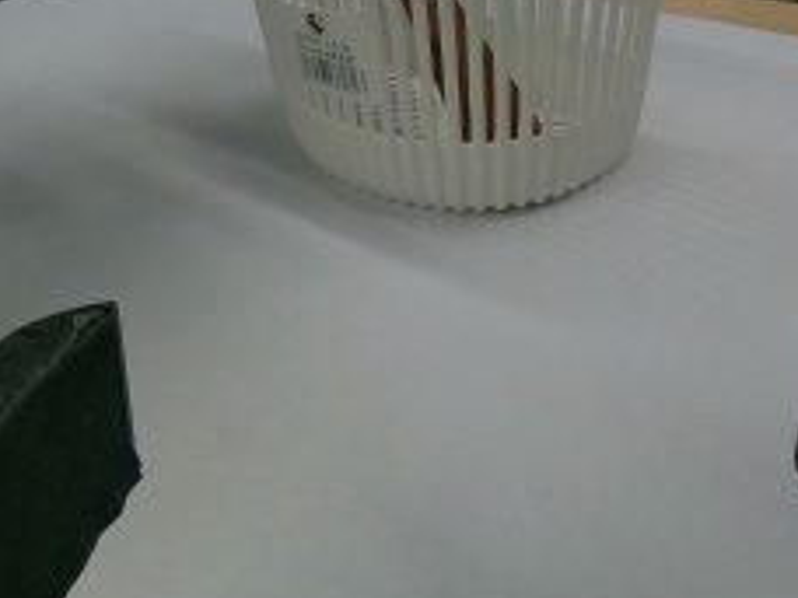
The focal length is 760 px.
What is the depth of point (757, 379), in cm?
20.6
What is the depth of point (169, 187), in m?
0.314
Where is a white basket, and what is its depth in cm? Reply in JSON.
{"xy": [456, 26], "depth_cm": 23.5}
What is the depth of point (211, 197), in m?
0.305
